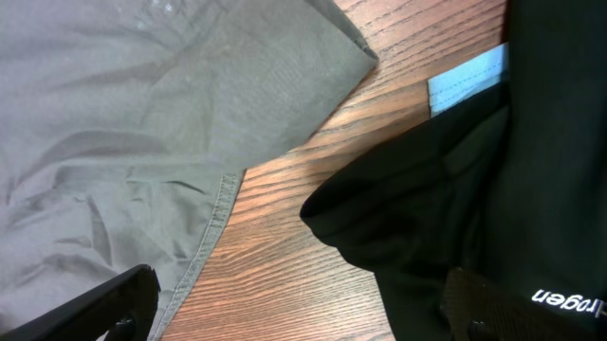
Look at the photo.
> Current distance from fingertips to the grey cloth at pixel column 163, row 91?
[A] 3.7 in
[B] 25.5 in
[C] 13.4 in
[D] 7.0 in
D
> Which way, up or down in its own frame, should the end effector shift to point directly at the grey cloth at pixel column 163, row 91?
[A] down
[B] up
B
